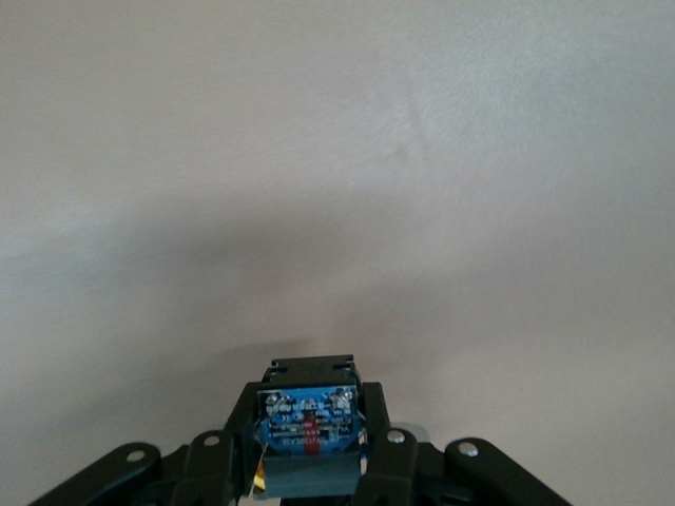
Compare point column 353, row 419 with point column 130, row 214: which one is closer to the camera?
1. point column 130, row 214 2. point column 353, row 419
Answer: 2
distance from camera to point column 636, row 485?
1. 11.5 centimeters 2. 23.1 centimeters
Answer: 2
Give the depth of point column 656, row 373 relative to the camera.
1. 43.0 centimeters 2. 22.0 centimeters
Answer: 2
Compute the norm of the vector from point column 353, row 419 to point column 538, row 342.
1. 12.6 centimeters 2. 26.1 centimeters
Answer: 1
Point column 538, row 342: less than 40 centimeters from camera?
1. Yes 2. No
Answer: 1
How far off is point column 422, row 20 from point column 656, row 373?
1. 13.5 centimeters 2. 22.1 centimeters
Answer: 2
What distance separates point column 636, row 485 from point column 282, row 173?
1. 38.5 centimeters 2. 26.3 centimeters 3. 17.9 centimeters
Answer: 2
